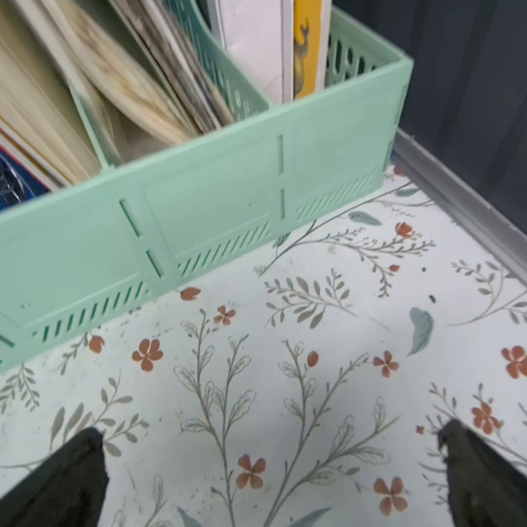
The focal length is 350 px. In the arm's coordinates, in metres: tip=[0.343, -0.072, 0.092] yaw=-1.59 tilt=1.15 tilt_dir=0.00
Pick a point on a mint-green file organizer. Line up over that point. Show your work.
Mint-green file organizer: at (96, 263)
Going straight down, the gripper lands at: (289, 492)
Offset right in the picture ≈ -0.098 m
Offset up in the picture ≈ 0.087 m
Picture right, in the arm's axes = (cos(yaw), sin(yaw)) = (cos(-1.59), sin(-1.59)) = (-0.019, -1.000)
Picture up, in the arm's axes = (-sin(yaw), cos(yaw)) = (1.000, -0.019)
Move = offset right * picture right + offset up * picture up = -0.098 * (-0.019, -1.000) + 0.087 * (1.000, -0.019) = (0.089, 0.096) m
Target = tip + move = (0.343, -0.072) + (0.089, 0.096) = (0.432, 0.024) m
Length of the move = sqrt(0.089^2 + 0.096^2) = 0.131 m
Lined up before moving (within 0.02 m)? 0.131 >= 0.02, so no
